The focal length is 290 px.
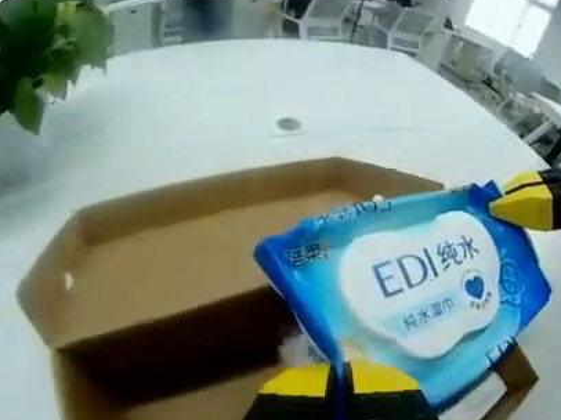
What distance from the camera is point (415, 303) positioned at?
124 mm

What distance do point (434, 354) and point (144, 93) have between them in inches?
25.20

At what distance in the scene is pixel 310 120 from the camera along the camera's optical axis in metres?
0.484

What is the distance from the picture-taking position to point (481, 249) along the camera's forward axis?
14.7 centimetres

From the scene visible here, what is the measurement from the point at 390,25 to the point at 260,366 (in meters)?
3.273

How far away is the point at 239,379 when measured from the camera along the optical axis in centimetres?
19.9

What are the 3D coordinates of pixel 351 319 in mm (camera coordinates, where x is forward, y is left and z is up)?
(118, -30, -48)

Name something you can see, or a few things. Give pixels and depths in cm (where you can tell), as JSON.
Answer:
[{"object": "leafy green plant", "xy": [4, 64]}, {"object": "brown shoe box", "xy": [165, 275]}, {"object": "big white table", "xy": [178, 97], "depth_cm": 51.8}]

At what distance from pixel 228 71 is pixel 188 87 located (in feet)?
0.395

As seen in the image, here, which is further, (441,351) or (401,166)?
(401,166)

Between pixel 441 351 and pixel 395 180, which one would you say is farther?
pixel 395 180

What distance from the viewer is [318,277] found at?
0.418 ft

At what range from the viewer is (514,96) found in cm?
175.6

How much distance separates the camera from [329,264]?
0.430 feet

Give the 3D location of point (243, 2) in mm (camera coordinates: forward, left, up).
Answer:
(2264, 458, 1966)

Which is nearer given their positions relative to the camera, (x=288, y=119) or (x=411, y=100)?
(x=288, y=119)

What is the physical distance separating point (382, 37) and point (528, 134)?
181.5 centimetres

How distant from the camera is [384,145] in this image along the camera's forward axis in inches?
17.95
